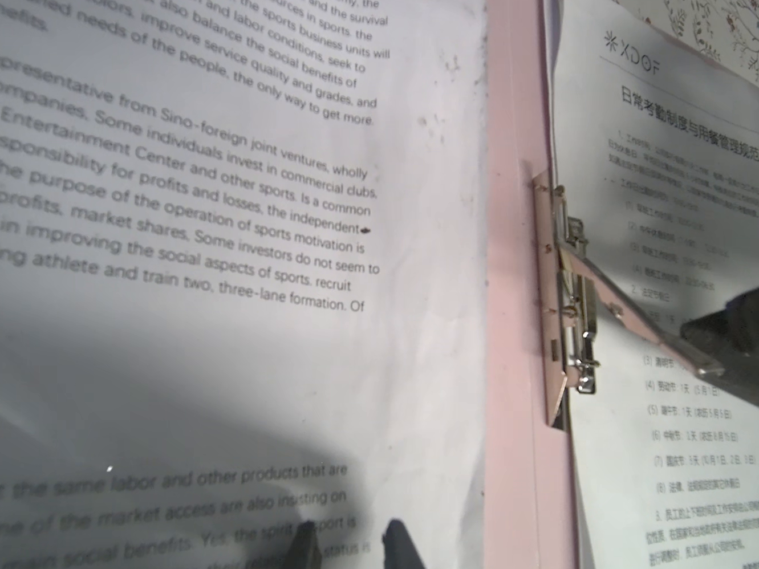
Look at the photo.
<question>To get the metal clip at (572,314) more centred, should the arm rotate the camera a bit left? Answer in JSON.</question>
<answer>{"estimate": "no"}</answer>
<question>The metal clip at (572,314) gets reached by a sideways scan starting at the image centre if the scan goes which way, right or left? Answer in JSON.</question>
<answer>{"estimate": "right"}</answer>
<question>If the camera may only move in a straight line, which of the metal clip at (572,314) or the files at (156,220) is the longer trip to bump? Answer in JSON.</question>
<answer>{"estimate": "the metal clip"}</answer>
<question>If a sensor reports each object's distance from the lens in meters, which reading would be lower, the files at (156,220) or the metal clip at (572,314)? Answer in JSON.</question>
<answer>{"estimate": "the files"}</answer>
